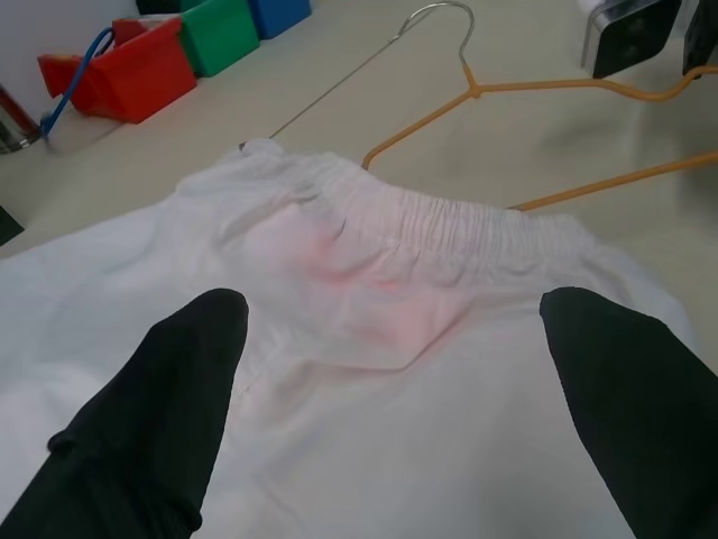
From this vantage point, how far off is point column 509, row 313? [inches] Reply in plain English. About 7.2 inches.
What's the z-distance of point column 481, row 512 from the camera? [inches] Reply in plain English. I'd estimate 5.1 inches.
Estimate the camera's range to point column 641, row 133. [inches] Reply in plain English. The depth is 10.5 inches.
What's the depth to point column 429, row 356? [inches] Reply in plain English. Approximately 6.9 inches.
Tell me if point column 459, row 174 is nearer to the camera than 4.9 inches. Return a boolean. False
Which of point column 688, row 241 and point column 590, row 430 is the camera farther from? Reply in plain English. Point column 688, row 241 is farther.
